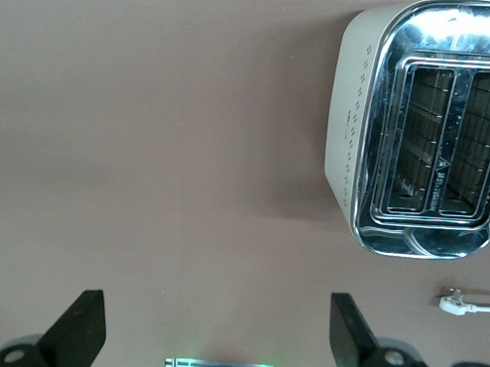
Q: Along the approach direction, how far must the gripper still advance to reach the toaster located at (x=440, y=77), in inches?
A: About 7.6 in.
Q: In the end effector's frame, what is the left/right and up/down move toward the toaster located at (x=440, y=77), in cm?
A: Right: 18.8 cm; up: 11.3 cm.
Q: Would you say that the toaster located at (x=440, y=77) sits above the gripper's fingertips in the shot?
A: Yes.
